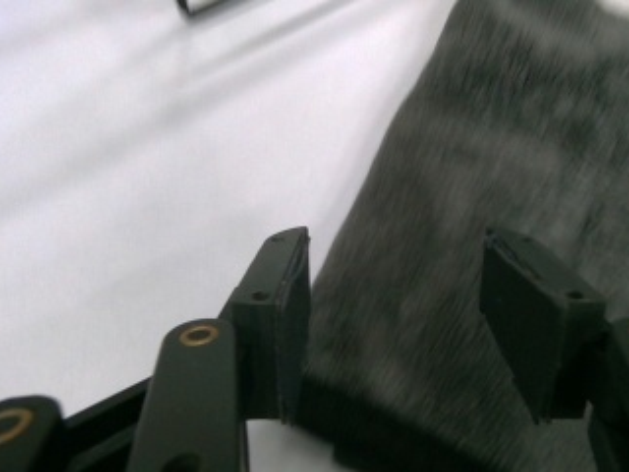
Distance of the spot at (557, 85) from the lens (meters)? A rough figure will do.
Looks like 0.15 m.
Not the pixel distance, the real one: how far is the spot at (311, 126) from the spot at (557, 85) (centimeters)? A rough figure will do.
9 cm or so.
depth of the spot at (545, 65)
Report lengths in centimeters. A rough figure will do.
Estimated at 16 cm.
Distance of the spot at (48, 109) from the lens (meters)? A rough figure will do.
The depth is 0.16 m.
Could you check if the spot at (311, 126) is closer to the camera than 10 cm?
no
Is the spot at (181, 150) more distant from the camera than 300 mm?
no
